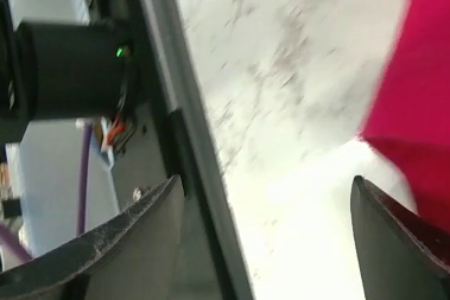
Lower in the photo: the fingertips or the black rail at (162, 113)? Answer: The fingertips
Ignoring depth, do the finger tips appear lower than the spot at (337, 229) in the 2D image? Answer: No
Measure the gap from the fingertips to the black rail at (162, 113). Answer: About 0.149 m
